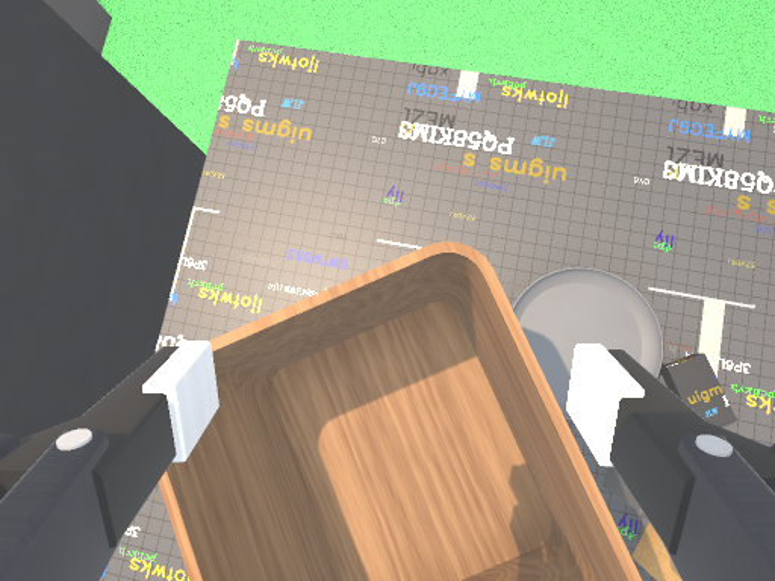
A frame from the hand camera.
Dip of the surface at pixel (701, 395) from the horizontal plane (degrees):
0°
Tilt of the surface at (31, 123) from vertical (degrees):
0°
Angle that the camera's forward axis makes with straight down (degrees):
10°
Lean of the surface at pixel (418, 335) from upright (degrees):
90°
